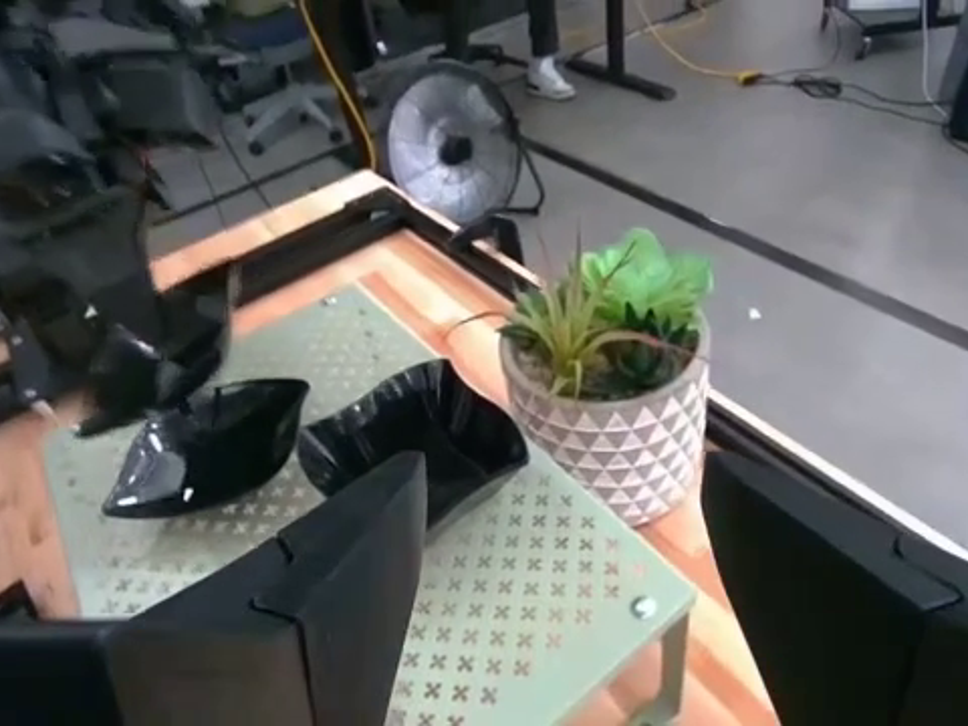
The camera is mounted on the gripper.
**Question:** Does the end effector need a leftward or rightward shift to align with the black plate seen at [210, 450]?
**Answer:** Left

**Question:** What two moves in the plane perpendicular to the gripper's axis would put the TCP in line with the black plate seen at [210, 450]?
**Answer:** Left: 16.2 centimetres, then down: 10.0 centimetres

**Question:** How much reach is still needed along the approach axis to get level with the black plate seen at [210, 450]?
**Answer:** 19.4 centimetres

